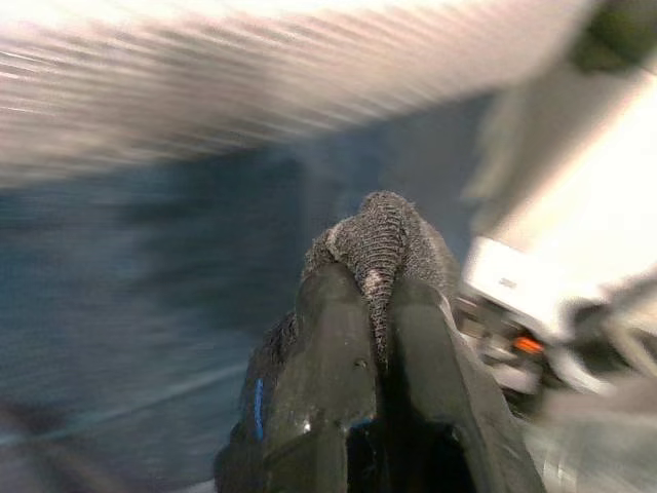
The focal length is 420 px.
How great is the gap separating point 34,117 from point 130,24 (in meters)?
0.050

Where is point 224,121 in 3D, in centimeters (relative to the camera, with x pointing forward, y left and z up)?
(19.0, 4.9, 5.6)

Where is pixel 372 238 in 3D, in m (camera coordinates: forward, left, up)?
(0.091, -0.009, 0.001)

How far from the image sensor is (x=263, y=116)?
19.8 cm

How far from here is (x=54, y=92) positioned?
14.9 centimetres

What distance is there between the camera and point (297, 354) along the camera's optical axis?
68 mm

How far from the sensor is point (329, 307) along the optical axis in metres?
0.072

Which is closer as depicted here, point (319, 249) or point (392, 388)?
point (392, 388)

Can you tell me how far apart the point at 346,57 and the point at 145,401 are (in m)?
0.276

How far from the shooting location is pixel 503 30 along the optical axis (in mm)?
232

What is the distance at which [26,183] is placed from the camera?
0.177 meters

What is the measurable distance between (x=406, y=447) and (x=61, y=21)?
0.521 feet

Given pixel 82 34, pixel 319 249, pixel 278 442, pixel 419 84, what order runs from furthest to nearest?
pixel 419 84 → pixel 82 34 → pixel 319 249 → pixel 278 442

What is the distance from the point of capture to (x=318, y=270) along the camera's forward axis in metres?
0.088

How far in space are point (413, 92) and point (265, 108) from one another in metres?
0.089

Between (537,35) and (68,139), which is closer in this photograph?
(68,139)

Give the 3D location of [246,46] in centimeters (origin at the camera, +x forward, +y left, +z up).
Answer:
(16.7, 3.4, 7.9)

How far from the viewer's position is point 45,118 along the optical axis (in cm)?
15.5

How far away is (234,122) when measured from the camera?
0.193 m

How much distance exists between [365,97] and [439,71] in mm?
47

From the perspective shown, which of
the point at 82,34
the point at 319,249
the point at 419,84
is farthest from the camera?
the point at 419,84

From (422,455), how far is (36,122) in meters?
0.173

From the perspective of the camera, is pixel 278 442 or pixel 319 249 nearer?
pixel 278 442
